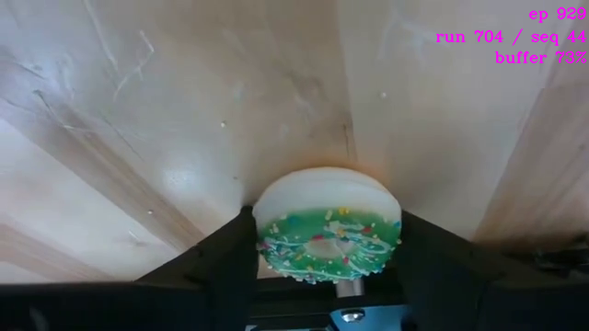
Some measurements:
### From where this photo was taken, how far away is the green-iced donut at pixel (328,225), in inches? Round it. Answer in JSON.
{"answer_in": 3}

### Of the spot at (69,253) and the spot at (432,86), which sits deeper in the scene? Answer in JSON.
{"answer": "spot at (69,253)"}

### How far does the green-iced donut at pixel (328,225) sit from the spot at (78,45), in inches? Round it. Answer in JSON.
{"answer_in": 3}

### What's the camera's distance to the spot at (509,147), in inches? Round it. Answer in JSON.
{"answer_in": 3}

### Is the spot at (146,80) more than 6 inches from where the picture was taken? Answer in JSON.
{"answer": false}

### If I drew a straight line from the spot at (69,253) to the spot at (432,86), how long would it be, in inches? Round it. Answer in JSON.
{"answer_in": 6}

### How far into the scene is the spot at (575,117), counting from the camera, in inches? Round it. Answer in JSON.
{"answer_in": 3}

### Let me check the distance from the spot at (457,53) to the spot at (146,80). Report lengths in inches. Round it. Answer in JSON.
{"answer_in": 3}

